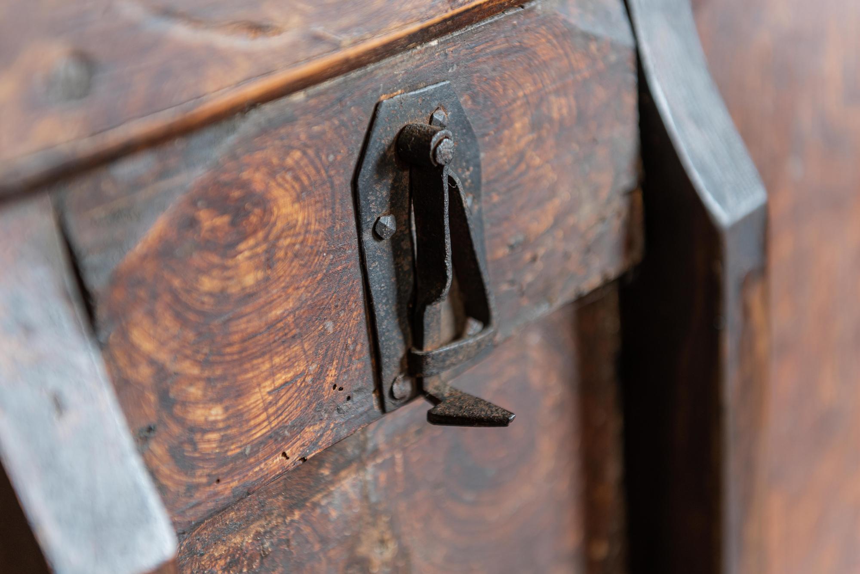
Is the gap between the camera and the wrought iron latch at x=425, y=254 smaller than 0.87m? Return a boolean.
true
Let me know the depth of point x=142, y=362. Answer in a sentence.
The distance from the camera to point x=142, y=362 is 0.388m.
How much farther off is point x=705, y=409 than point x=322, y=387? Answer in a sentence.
Seen from the camera, point x=705, y=409 lies further off than point x=322, y=387 by about 0.149m.
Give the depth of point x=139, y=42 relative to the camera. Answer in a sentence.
Judging by eye, point x=139, y=42 is 0.368m from the camera.
